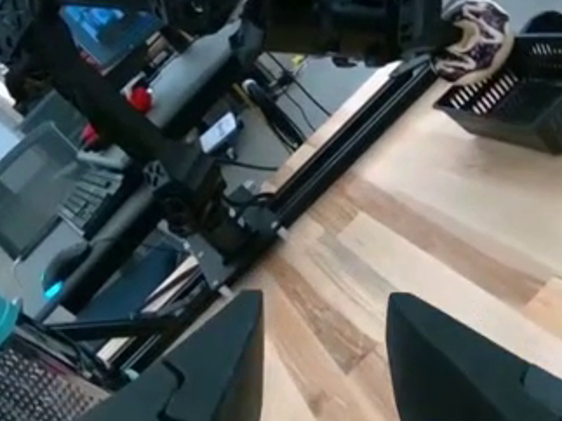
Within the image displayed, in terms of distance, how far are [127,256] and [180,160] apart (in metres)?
0.469

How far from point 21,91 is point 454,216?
492mm

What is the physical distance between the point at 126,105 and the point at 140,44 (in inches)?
23.66

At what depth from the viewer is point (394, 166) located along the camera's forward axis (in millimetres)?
693

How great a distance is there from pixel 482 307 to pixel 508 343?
45 millimetres

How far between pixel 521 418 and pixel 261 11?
1.534 feet

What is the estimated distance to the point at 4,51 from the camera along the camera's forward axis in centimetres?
60.5

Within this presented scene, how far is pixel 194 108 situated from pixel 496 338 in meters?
0.843

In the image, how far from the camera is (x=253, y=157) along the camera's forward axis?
11.507ft

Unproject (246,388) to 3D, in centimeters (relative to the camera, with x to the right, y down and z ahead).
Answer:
(-0.5, 2.6, 8.1)

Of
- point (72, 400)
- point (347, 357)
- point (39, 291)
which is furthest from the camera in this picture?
point (39, 291)

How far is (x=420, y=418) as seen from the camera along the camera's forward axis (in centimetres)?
8.8

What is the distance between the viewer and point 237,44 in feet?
1.713

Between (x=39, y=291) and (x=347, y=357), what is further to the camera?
(x=39, y=291)

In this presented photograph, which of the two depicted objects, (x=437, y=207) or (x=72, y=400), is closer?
(x=437, y=207)

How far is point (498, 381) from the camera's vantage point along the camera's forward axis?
70 millimetres

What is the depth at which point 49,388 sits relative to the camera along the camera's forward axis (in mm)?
624

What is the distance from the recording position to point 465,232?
0.524 m

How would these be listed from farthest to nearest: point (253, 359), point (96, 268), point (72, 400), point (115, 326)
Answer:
point (96, 268) → point (115, 326) → point (72, 400) → point (253, 359)

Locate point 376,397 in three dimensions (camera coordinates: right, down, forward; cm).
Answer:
(7.7, 15.1, 45.7)

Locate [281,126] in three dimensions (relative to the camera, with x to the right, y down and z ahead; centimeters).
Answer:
(-0.1, -25.9, 175.1)

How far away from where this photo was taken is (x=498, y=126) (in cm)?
54.6

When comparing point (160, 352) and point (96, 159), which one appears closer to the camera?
point (160, 352)
